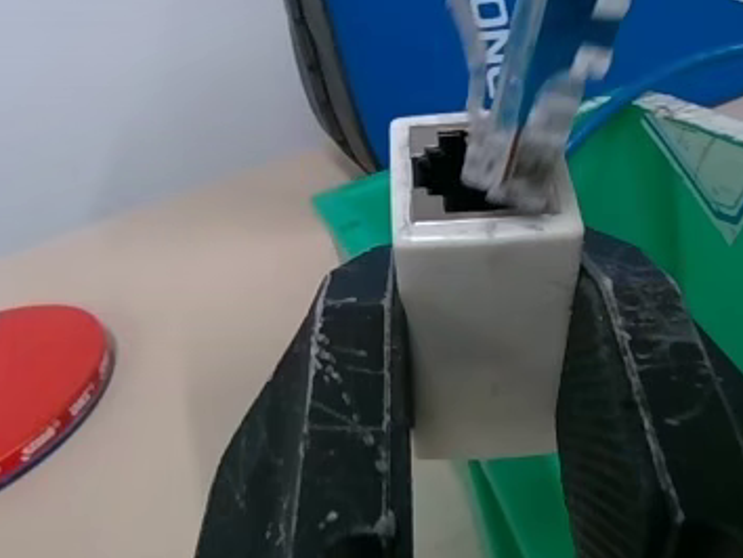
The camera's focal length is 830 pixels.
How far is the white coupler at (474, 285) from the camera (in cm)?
7.6
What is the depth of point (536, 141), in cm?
7.2
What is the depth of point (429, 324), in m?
0.081
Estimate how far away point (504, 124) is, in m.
0.071
